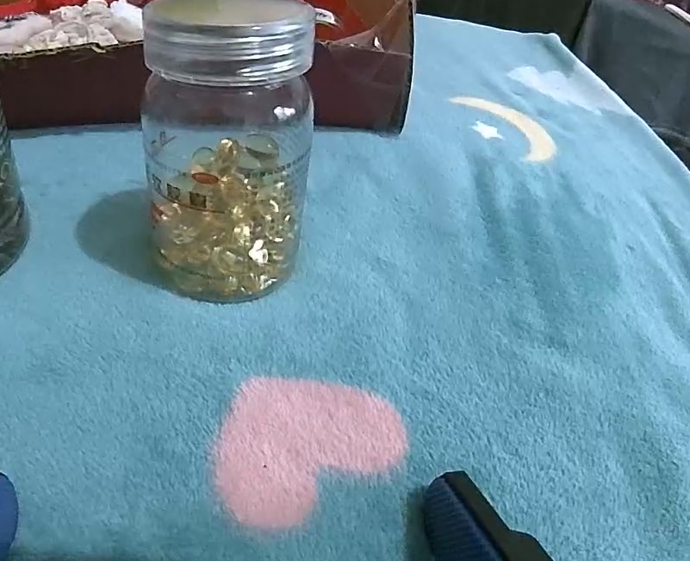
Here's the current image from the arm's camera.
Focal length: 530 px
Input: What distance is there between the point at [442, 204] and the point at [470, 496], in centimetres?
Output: 12.4
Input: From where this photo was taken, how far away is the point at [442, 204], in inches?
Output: 7.9
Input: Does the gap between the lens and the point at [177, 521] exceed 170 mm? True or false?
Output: false
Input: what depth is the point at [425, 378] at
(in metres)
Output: 0.140
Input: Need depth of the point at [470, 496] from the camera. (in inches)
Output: 3.9
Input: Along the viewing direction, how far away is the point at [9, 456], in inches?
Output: 4.0
